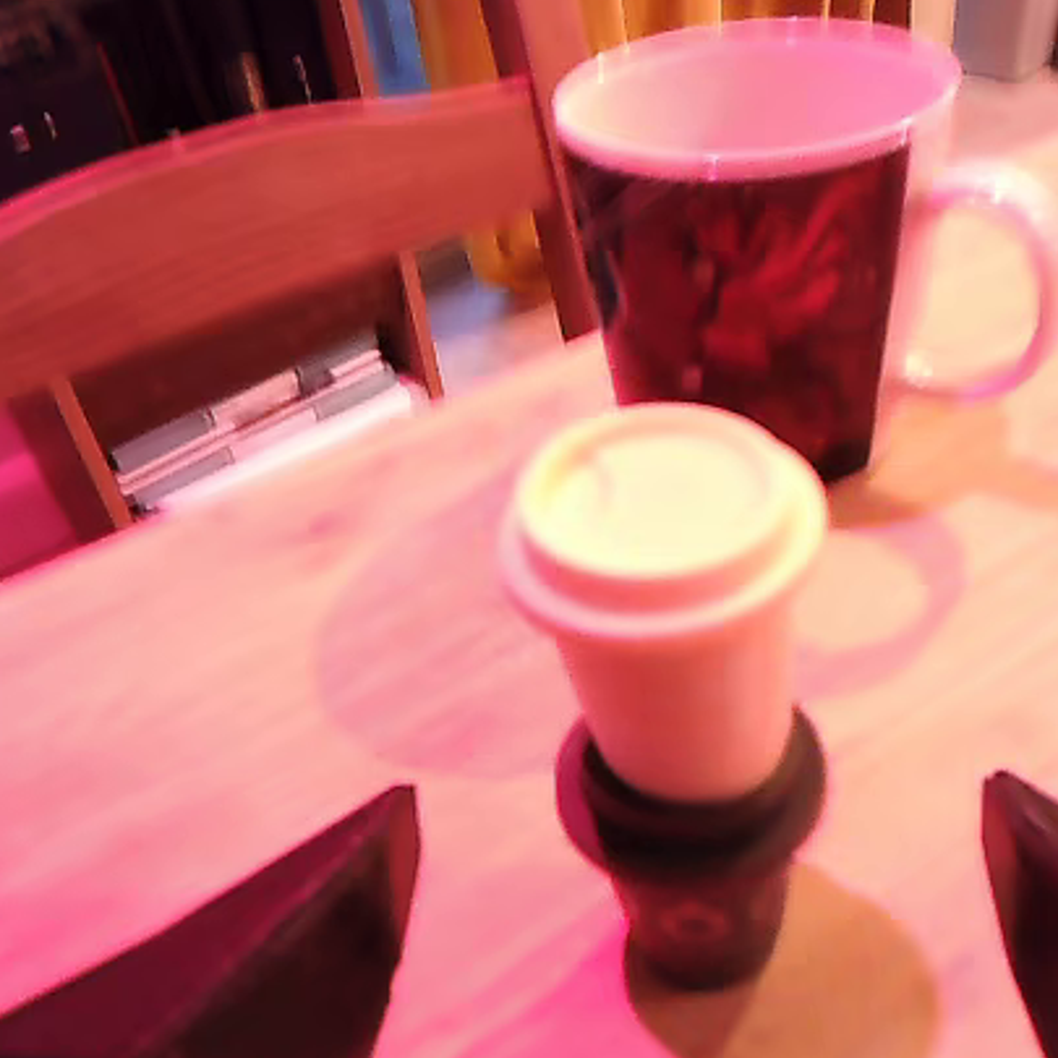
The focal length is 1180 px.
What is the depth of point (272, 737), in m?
0.220
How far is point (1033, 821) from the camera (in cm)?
11.3
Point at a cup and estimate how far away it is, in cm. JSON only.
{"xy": [753, 163], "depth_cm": 21.0}
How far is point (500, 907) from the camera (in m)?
0.188
